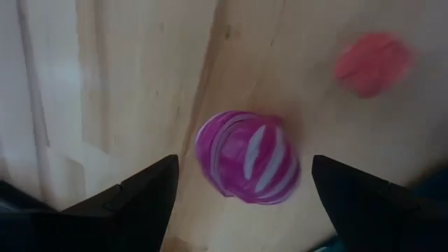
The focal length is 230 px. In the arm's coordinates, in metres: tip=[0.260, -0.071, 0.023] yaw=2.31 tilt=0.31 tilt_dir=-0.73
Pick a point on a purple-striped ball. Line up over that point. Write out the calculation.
Purple-striped ball: pixel (249, 157)
Spot straight below the gripper: (246, 168)
Gap right in the picture ~ 0.002 m
Gap up in the picture ~ 0.006 m
Picture right, in the arm's axes = (cos(yaw), sin(yaw)) = (cos(2.31), sin(2.31)) = (-0.674, 0.739)
Picture up, in the arm's axes = (-sin(yaw), cos(yaw)) = (-0.739, -0.674)
Move = gap right * picture right + gap up * picture up = 0.002 * (-0.674, 0.739) + 0.006 * (-0.739, -0.674) = (-0.006, -0.003) m
Target = tip + move = (0.260, -0.071) + (-0.006, -0.003) = (0.254, -0.074) m
Length of the move = sqrt((-0.006)**2 + (-0.003)**2) = 0.007 m
Lined up before moving (within 0.02 m)? 0.007 < 0.02, so yes
